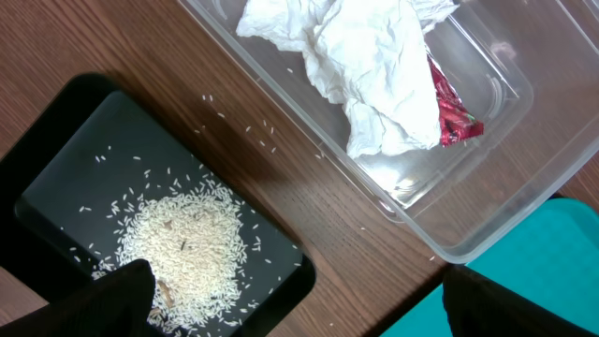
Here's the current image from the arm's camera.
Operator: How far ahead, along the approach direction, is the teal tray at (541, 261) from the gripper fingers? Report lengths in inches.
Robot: 7.0 inches
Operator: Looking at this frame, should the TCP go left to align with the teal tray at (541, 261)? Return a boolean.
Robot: false
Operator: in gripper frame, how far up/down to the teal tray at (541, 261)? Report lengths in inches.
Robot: down: 6.3 inches
